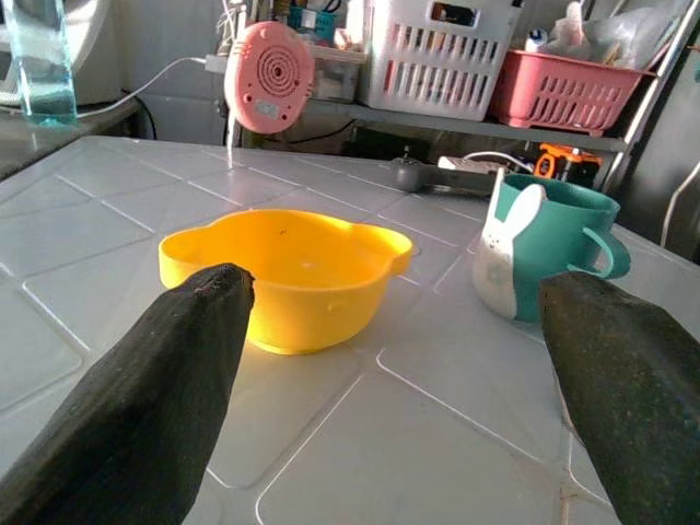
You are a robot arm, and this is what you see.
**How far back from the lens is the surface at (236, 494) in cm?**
16.5

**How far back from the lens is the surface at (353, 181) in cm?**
62.4

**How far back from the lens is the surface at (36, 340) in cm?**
22.6

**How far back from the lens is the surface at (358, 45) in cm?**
75.6

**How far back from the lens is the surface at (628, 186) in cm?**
89.7

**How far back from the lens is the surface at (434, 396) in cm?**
23.5

